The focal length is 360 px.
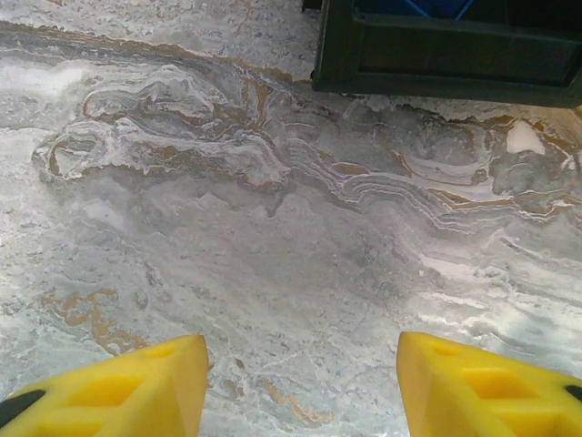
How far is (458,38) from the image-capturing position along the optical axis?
13.3cm

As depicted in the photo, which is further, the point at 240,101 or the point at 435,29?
the point at 240,101

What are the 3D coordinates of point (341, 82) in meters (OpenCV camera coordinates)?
(0.018, -0.053, 0.137)

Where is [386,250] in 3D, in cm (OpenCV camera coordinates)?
(4.1, 1.4, 16.1)

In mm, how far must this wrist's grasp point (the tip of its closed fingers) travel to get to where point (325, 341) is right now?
62

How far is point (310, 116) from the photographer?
0.541 ft

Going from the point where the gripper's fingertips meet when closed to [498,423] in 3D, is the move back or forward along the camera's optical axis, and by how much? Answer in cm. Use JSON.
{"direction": "back", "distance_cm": 4.1}

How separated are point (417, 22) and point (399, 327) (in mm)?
123

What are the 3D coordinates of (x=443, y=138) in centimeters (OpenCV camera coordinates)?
(7.2, -3.9, 17.3)

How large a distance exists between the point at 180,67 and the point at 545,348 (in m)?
0.212

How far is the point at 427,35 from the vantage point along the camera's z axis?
13.1cm

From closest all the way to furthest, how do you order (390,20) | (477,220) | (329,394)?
(390,20), (329,394), (477,220)

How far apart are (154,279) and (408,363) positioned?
10.5cm

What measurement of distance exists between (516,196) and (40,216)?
0.214 meters

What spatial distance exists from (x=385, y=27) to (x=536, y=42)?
2.41 inches

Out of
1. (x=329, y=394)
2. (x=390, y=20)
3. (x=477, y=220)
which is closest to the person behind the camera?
(x=390, y=20)

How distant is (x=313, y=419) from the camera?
14.6cm

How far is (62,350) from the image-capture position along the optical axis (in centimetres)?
13.6

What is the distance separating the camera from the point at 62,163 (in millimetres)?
146

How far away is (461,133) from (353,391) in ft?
0.431

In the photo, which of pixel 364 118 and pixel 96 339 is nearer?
pixel 96 339

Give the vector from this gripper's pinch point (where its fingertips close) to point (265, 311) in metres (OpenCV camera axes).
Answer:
(-0.014, 0.004, 0.057)

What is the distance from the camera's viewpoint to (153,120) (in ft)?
0.505

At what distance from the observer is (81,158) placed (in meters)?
0.147

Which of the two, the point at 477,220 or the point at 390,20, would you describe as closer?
the point at 390,20

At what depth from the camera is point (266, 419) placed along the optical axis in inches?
5.66

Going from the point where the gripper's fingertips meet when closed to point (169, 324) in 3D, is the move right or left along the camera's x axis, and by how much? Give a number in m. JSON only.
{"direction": "left", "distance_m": 0.052}
